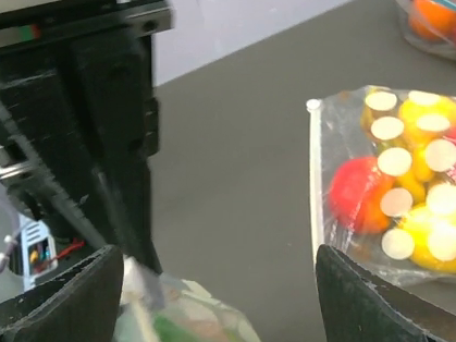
* **the bag near 436,187 distance along gripper axis:** 17.7 centimetres
